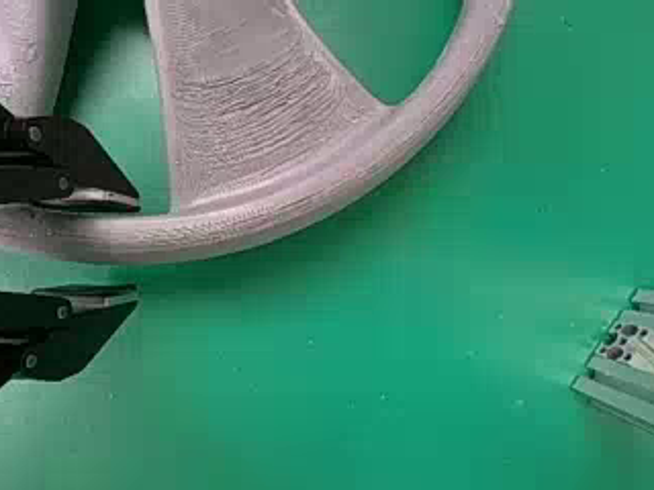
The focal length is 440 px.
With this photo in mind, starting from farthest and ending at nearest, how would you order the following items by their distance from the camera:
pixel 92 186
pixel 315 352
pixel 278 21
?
pixel 315 352 > pixel 278 21 > pixel 92 186

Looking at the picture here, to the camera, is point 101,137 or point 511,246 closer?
point 101,137

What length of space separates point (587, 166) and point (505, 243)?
0.191 feet

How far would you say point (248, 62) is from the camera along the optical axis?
0.159 meters

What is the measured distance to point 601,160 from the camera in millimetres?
220

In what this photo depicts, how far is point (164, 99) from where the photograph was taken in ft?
0.509

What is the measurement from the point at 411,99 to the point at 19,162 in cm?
12.4

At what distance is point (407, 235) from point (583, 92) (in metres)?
0.115

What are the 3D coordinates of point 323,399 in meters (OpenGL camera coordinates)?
(-0.002, -0.069, -0.195)

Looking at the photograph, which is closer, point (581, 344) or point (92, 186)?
point (92, 186)

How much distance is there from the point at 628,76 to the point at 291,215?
198 mm

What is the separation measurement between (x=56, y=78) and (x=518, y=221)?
0.677 feet

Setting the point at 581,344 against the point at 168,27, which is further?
the point at 581,344

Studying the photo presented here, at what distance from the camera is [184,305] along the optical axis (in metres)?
0.183

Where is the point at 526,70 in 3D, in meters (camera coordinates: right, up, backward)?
(0.095, 0.084, -0.212)

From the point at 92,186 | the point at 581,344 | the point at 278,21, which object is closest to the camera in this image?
the point at 92,186

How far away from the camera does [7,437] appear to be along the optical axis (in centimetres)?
17.1

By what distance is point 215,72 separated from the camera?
0.157 m

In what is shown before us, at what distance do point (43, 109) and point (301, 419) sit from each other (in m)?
0.159

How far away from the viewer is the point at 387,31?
19.4 cm

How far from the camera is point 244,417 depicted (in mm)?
188

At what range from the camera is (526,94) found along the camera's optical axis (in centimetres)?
21.2

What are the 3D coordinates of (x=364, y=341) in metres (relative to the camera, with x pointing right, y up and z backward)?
(0.017, -0.044, -0.198)
